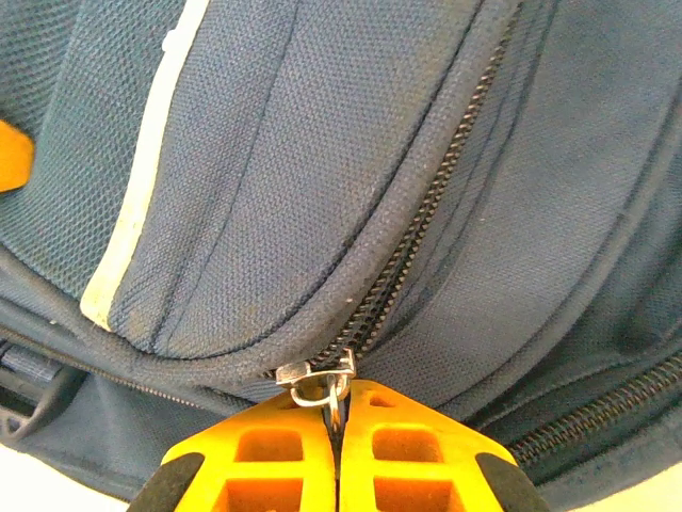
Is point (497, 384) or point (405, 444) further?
point (497, 384)

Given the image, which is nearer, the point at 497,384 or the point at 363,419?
the point at 363,419

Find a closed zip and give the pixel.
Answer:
[426,224]

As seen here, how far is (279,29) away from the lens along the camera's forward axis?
0.236 feet

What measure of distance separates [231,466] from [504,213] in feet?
0.270

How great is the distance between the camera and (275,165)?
0.076m

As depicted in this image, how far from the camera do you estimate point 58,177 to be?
0.275 ft

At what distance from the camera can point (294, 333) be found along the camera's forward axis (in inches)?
2.98

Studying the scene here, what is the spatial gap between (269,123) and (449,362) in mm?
78

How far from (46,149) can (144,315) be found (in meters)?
0.041

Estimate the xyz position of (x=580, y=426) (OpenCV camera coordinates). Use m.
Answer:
(0.064, 0.047, 0.112)

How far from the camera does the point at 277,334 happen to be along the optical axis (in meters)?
0.076

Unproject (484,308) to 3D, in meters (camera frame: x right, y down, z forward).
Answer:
(0.037, 0.014, 0.110)

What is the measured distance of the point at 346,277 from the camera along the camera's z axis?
75 mm

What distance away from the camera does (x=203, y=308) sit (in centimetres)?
7.8

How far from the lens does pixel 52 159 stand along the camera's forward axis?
8.4 centimetres
